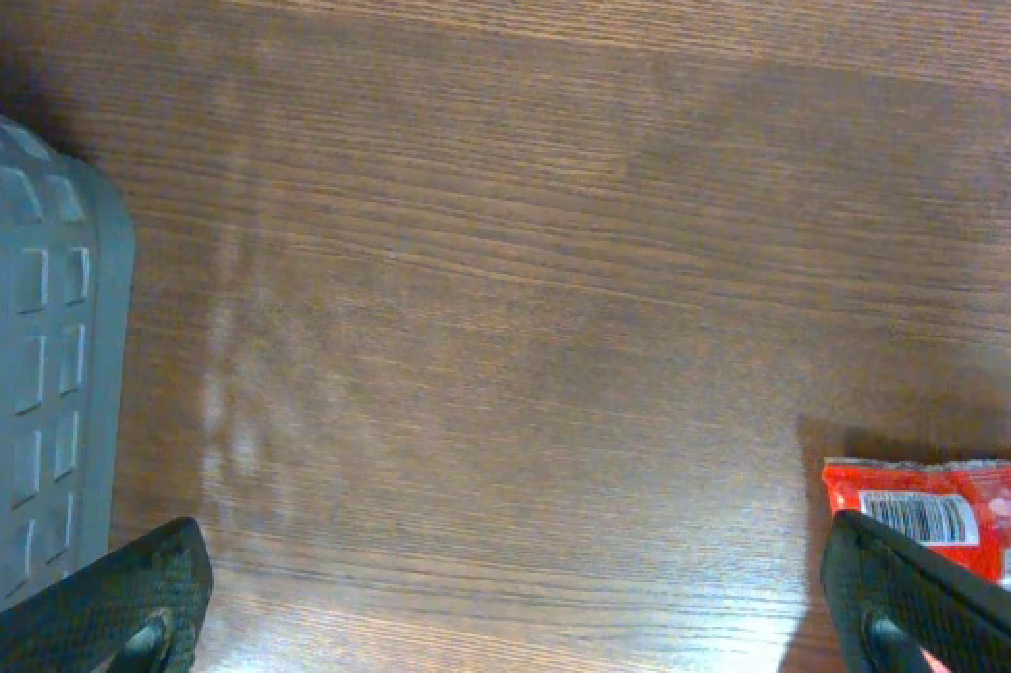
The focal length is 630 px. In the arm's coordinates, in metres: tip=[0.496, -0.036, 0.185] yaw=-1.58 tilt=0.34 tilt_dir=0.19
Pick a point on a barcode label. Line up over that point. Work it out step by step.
Barcode label: at (932, 517)
Spot straight below the gripper: (548, 348)
Offset right in the picture ≈ 0.160 m
Offset up in the picture ≈ -0.064 m
Picture right, in the arm's axes = (cos(yaw), sin(yaw)) = (cos(-1.58), sin(-1.58)) = (-0.009, -1.000)
Picture up, in the arm's axes = (-sin(yaw), cos(yaw)) = (1.000, -0.009)
Move = offset right × picture right + offset up × picture up = 0.160 × (-0.009, -1.000) + (-0.064) × (1.000, -0.009) = (-0.065, -0.159) m
Goal = tip + move = (0.496, -0.036) + (-0.065, -0.159) = (0.431, -0.195) m
Length of the move = √((-0.065)² + (-0.159)²) = 0.172 m
Already lined up (within 0.02 m)? 0.172 ≥ 0.02, so no
